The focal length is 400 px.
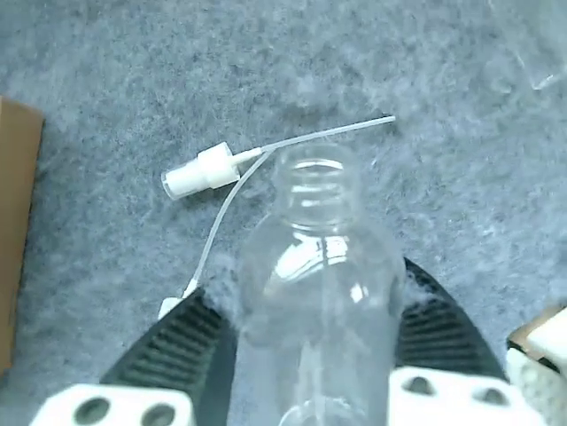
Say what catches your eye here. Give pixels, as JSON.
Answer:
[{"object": "held bottle", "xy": [319, 257]}]

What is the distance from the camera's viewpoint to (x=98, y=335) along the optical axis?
0.247 m

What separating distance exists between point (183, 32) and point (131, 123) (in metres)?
0.062

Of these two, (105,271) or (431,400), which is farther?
(105,271)

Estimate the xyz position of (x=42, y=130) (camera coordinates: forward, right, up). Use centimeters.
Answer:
(24.2, -14.5, 5.0)

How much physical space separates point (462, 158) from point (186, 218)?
0.169 metres

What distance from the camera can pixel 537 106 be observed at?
0.773 feet

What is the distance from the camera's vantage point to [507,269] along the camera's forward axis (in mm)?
240

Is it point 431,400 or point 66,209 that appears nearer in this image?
point 431,400

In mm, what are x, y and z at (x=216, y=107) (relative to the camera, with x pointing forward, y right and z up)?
(239, -40, 62)

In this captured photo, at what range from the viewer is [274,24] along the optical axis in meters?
0.236

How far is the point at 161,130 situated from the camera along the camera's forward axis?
0.240 meters

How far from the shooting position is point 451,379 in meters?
0.075

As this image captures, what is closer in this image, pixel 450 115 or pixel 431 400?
pixel 431 400

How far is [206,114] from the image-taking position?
0.239 meters

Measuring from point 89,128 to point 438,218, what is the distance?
217 mm

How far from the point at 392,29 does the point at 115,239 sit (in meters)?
0.207

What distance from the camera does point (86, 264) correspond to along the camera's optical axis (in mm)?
245
